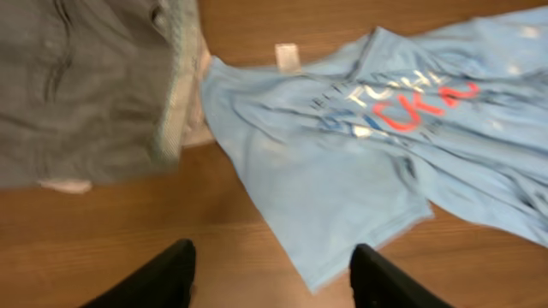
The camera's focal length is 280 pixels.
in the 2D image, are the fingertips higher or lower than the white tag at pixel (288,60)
Lower
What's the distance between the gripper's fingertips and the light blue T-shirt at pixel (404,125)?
33.9 cm
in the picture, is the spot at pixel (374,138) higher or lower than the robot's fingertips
Higher
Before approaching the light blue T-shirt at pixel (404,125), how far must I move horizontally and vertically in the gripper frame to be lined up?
Right: 17.6 cm and down: 5.7 cm
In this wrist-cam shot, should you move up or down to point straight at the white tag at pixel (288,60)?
Up
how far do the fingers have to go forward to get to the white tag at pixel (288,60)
31.1 cm
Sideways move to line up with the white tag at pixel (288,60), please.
Right: 1.7 cm
